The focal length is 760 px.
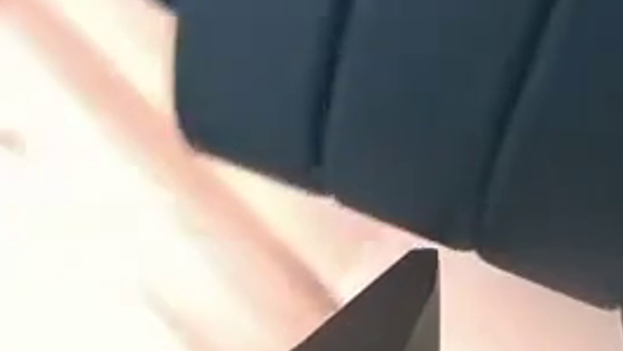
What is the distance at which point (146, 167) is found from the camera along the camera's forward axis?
20.2cm

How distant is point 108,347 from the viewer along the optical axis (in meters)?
0.228

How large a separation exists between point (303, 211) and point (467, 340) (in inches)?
1.87

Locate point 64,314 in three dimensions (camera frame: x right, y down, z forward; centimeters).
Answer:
(-6.8, 3.9, 23.6)

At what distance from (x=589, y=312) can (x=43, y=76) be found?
0.501ft

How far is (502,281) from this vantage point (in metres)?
0.152

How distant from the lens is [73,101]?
21.2cm

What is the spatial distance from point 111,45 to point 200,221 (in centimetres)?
4.8

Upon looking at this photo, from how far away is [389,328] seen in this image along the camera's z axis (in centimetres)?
7.8

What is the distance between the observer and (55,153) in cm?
22.1

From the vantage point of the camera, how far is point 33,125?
22.3 cm

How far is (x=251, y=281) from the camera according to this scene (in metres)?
0.191

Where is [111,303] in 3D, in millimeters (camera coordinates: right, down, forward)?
(-52, 34, 223)

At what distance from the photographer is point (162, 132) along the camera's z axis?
19.6cm

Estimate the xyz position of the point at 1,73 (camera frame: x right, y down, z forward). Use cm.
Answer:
(-8.2, -2.8, 22.6)
